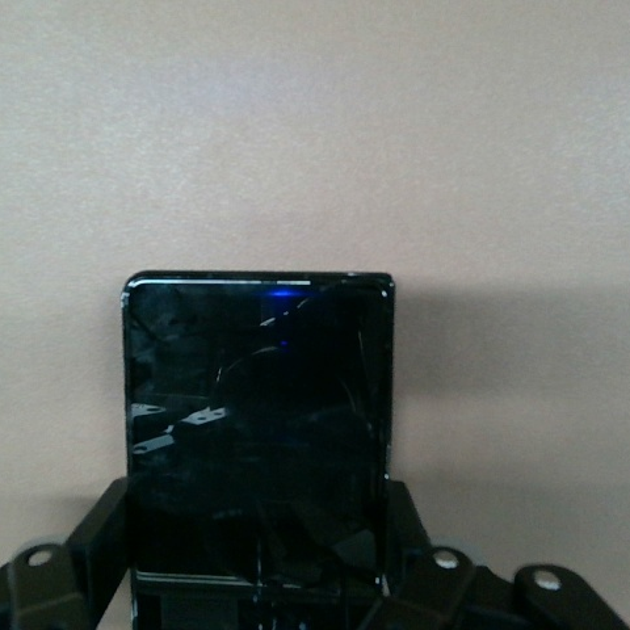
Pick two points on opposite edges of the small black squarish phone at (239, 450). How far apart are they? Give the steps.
True size: about 6.9 cm
Edges: (127, 450), (387, 450)
Size in pixels = 387 - 127 = 260 px
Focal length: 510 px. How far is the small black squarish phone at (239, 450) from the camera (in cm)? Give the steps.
Distance = focal length * true size / size in pixels = 510 * 6.9 / 260 = 13.5 cm
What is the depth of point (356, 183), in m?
0.14
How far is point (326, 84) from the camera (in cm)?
13.7
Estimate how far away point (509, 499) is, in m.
0.15
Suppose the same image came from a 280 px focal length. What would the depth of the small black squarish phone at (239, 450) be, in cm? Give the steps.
Distance = focal length * true size / size in pixels = 280 * 6.9 / 260 = 7.4 cm
